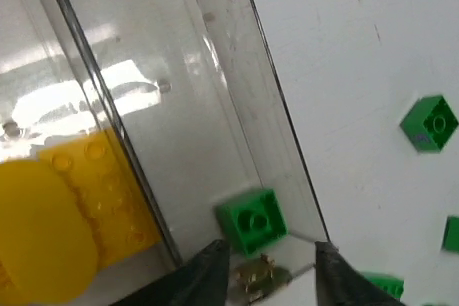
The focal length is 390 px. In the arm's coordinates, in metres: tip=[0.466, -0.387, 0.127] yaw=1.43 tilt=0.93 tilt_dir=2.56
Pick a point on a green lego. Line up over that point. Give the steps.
Green lego: at (252, 220)
Spot straight below the gripper: (191, 222)
Error right in the picture ≈ 0.028 m
Error up in the picture ≈ 0.003 m
Picture right, in the arm's axes = (cos(yaw), sin(yaw)) = (cos(1.43), sin(1.43)) = (0.140, 0.990)
Picture up, in the arm's axes = (-sin(yaw), cos(yaw)) = (-0.990, 0.140)
Move = error right · picture right + error up · picture up = 0.028 · (0.140, 0.990) + 0.003 · (-0.990, 0.140) = (0.001, 0.028) m
Goal = tip + move = (0.466, -0.387) + (0.001, 0.028) = (0.467, -0.359) m
Distance to move = √(0.001² + 0.028²) = 0.028 m
Lined up before moving (within 0.02 m)? 0.028 ≥ 0.02, so no
